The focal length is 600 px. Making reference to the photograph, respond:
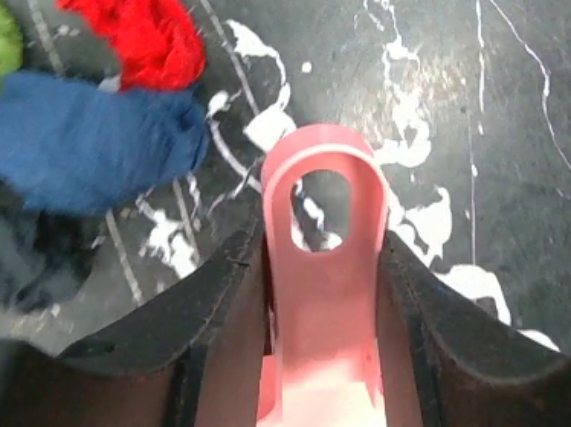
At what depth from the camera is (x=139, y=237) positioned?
192mm

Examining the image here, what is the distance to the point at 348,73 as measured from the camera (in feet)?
0.588

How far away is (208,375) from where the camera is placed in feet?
0.221

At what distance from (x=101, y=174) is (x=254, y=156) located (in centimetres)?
4.9

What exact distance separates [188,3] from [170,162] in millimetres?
46

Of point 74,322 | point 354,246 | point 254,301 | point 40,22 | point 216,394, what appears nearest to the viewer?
point 216,394

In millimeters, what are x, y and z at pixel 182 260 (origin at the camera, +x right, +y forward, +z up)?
(-33, 196, -15)

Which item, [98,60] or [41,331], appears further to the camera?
[41,331]

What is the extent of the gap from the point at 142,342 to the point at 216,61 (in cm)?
11.3

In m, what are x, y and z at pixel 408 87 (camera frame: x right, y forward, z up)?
(0.038, 0.183, 0.039)

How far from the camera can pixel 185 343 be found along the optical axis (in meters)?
0.079

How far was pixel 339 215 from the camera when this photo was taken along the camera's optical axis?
196mm

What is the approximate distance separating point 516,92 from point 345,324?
0.095 metres

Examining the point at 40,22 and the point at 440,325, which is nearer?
the point at 440,325

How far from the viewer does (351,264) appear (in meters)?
0.146

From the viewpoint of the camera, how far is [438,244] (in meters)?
0.204

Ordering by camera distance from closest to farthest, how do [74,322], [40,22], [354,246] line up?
[354,246] → [40,22] → [74,322]

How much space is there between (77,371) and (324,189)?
0.504ft

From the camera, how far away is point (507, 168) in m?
0.196

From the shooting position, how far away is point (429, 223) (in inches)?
7.88

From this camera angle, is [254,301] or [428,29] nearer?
[254,301]

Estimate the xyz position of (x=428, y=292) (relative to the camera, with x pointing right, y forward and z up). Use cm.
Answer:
(2.4, 9.9, -1.3)

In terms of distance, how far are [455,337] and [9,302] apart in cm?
14.3
